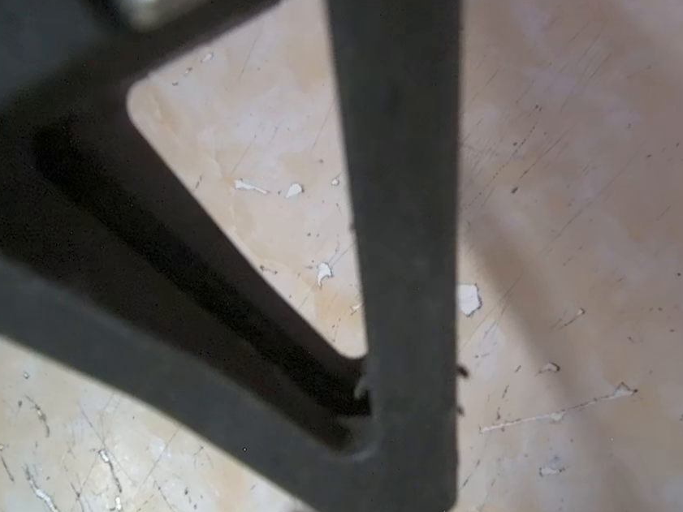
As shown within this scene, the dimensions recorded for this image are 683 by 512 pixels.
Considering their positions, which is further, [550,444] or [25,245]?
[550,444]

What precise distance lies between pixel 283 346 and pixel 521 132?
184mm

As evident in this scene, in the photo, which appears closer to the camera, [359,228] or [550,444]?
[359,228]

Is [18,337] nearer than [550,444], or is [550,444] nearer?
[18,337]

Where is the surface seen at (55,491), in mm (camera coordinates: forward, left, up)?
(198, 102, -80)

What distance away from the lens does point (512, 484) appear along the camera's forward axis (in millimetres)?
180

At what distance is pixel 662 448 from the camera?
0.584ft

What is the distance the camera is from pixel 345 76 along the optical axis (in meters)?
0.043

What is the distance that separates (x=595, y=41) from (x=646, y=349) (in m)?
0.126

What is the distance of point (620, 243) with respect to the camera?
0.206 metres

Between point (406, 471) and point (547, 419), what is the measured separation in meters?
0.140

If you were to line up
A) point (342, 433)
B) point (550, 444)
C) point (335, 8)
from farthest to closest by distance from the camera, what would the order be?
point (550, 444), point (342, 433), point (335, 8)

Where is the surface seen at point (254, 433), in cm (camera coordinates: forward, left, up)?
(6.3, 1.0, -1.9)

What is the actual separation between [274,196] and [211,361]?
0.173 m

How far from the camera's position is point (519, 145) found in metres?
0.225

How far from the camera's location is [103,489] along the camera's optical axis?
0.645 feet

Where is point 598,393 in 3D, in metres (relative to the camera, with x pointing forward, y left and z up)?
(0.187, -0.094, -0.047)

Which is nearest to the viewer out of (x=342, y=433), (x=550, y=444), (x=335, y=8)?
(x=335, y=8)

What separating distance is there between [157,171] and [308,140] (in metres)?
0.161

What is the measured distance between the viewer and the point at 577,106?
22.8cm

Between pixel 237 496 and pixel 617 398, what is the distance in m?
0.141

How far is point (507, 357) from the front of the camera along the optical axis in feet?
0.642

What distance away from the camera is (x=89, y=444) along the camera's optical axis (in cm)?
20.3
